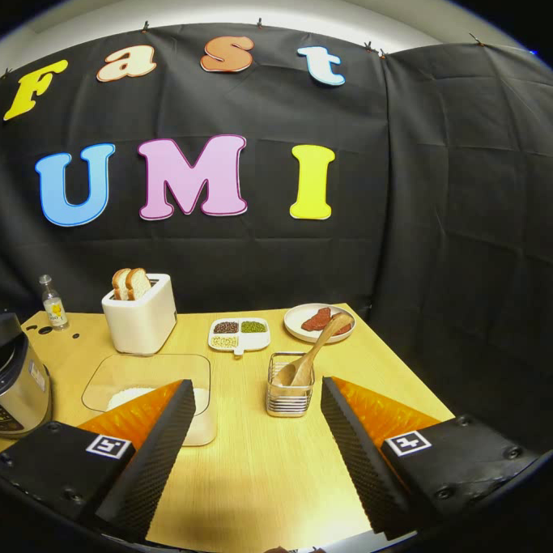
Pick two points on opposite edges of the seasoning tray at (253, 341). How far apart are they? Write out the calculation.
Real size: about 15.8 cm
Opposite edges: (208, 337), (270, 337)
Size in pixels = 270 - 208 = 62 px
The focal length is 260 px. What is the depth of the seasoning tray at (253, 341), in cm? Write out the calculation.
Distance = focal length * real size / size in pixels = 260 * 15.8 / 62 = 66.3 cm
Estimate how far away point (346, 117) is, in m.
0.88
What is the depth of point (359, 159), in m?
0.93
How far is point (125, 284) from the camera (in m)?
0.54
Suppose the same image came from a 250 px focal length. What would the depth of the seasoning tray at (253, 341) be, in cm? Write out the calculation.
Distance = focal length * real size / size in pixels = 250 * 15.8 / 62 = 63.7 cm
